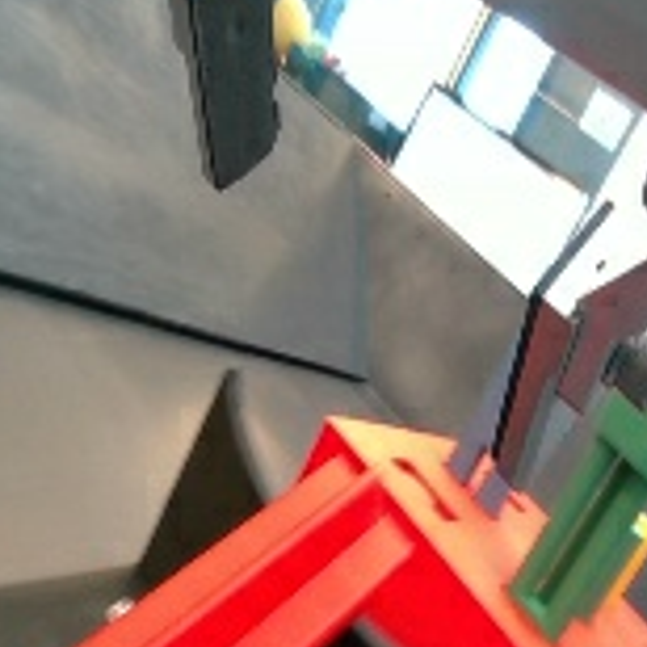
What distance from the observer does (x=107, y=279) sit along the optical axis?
0.401 meters

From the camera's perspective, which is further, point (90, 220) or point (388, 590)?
point (90, 220)

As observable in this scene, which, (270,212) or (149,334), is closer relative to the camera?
(149,334)

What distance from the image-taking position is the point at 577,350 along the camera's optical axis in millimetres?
101

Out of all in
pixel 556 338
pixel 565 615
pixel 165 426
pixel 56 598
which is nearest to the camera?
pixel 556 338

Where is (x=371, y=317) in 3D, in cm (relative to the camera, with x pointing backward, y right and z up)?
(-68.5, 5.0, 0.4)

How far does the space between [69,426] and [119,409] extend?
4.0 centimetres

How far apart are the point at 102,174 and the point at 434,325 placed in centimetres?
34.9

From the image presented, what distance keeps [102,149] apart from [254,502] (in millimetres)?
264

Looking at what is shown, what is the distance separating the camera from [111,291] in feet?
1.319

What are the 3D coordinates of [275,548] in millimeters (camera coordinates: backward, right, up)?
(-168, -13, -44)

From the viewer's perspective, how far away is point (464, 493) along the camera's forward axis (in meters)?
0.399

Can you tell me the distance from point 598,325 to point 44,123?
0.358m

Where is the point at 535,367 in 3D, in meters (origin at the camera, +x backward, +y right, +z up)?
(-0.107, 0.035, -0.005)

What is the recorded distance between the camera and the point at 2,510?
0.227 meters

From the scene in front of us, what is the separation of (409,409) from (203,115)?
1.669 feet

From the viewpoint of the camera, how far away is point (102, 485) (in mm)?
274

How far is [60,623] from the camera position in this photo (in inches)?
7.71

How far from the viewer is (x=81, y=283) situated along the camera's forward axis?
1.262 feet

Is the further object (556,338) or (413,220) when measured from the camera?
(413,220)

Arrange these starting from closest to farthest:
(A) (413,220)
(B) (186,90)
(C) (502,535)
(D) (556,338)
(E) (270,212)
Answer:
1. (D) (556,338)
2. (C) (502,535)
3. (B) (186,90)
4. (E) (270,212)
5. (A) (413,220)

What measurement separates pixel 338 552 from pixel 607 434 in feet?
0.568

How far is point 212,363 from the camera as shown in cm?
44.9
